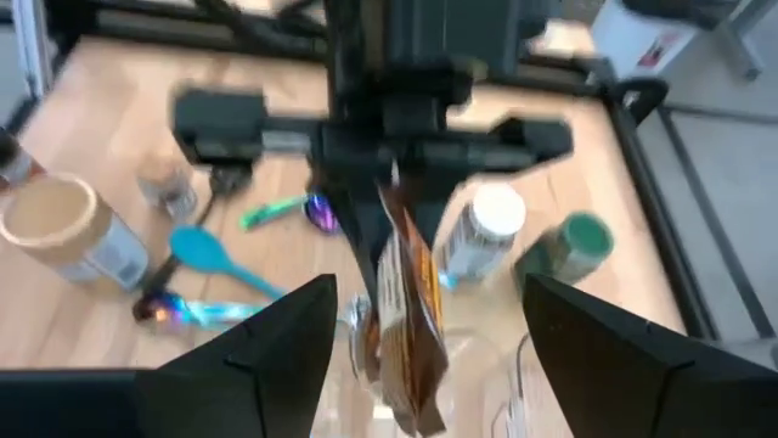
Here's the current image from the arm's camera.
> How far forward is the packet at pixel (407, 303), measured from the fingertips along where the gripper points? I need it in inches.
0.7
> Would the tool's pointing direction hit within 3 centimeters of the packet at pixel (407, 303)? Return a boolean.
True
